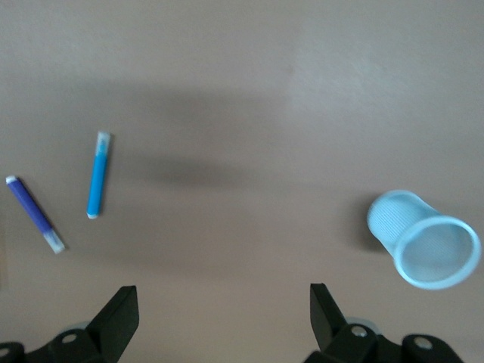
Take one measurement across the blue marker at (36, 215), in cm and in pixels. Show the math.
Physical size ≈ 13.5 cm
Edges: (9, 176), (61, 250)
Size in pixels = sqrt((61 - 9)^2 + (250 - 176)^2) = 90 px
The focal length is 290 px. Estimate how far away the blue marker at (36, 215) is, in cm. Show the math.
Distance from the camera = focal length * physical size / size in pixels = 290 * 13.5 / 90 = 43.5 cm
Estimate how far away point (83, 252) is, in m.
0.469
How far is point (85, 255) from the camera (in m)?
0.472
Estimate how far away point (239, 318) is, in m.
0.488
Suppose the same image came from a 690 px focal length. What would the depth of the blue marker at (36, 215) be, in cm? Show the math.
Distance from the camera = focal length * physical size / size in pixels = 690 * 13.5 / 90 = 103.5 cm
